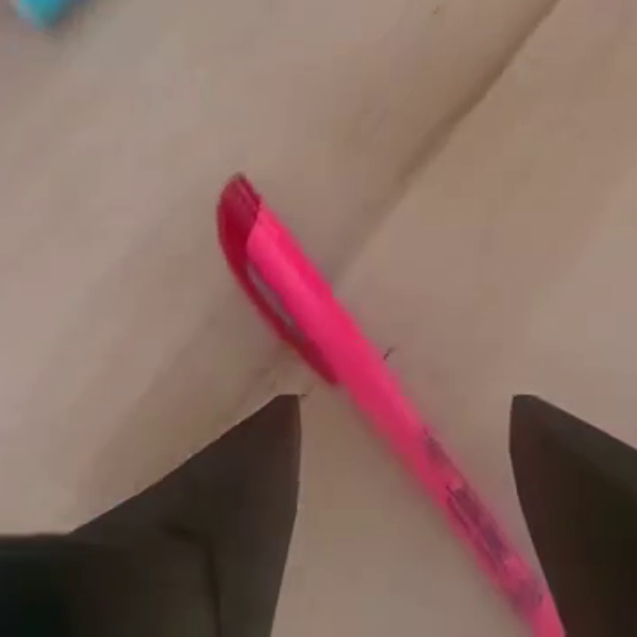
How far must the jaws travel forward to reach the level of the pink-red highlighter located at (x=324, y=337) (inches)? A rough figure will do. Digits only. 1
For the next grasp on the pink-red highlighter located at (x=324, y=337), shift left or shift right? left
